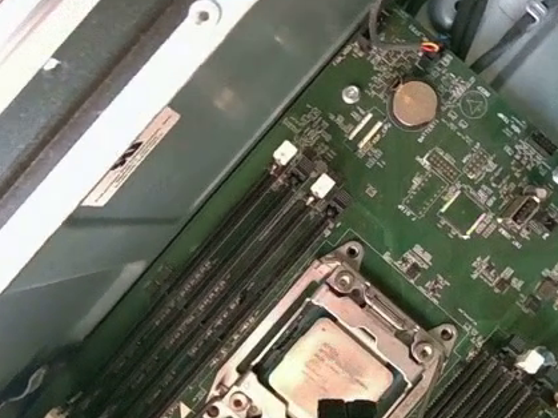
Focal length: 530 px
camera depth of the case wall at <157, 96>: 9 cm.
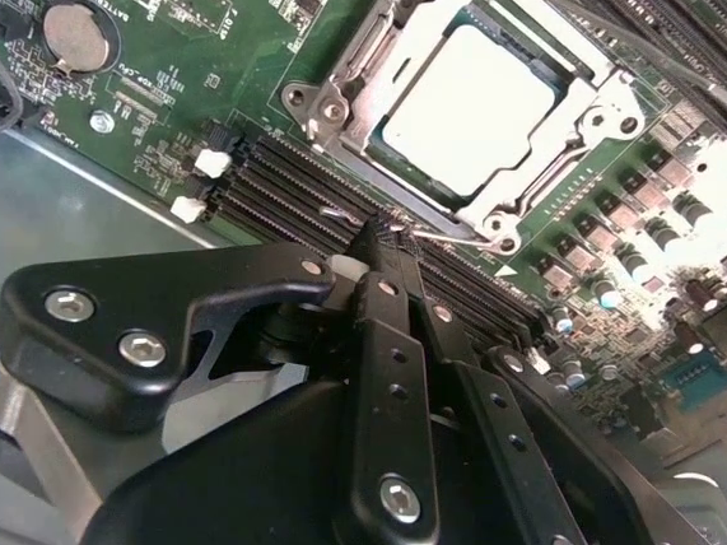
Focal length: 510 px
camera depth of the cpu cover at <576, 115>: 16 cm.
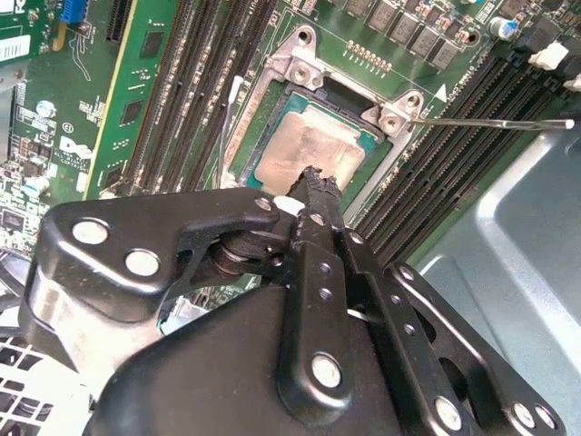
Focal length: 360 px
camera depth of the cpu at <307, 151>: 17 cm.
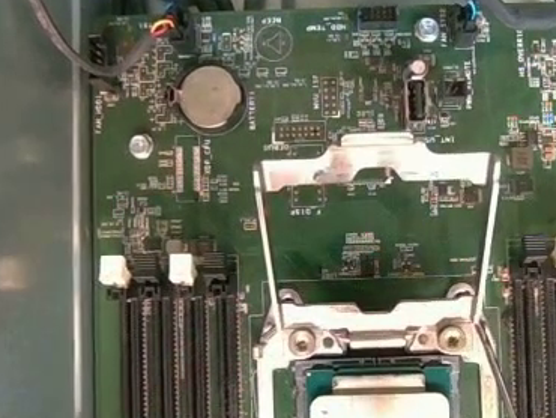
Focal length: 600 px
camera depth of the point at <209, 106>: 19 cm.
